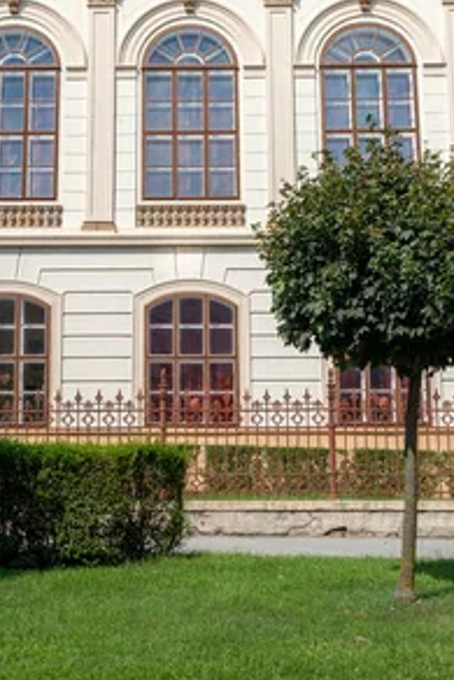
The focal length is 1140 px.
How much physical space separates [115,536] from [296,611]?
3.11 meters

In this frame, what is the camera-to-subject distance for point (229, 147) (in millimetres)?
22571

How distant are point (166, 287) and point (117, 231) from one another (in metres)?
1.46

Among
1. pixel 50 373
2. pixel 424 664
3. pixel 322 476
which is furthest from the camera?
pixel 50 373

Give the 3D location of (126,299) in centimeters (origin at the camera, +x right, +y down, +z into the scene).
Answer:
(-192, -78, 2179)

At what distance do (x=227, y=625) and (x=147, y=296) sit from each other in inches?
512

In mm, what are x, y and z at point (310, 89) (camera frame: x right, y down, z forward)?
(1690, -5030, 22635)

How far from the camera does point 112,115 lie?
2240 centimetres

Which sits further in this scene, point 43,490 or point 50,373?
point 50,373

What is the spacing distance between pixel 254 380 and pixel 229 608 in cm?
1165

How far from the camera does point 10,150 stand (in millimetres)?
22339

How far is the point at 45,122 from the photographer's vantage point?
73.8 ft

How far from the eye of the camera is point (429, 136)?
22.4 m

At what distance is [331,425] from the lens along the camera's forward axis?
15881 mm

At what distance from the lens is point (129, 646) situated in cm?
853

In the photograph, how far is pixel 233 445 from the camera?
16.2 meters

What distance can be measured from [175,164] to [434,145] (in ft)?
16.8

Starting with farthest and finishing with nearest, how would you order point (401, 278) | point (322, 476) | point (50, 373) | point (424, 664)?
point (50, 373) → point (322, 476) → point (401, 278) → point (424, 664)

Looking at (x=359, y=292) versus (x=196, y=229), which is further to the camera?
(x=196, y=229)

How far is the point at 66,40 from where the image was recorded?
22635mm

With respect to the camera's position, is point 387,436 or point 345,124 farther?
point 345,124

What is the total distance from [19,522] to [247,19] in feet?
44.8

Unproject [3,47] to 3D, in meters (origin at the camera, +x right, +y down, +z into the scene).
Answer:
(-4.56, -5.95, 22.66)
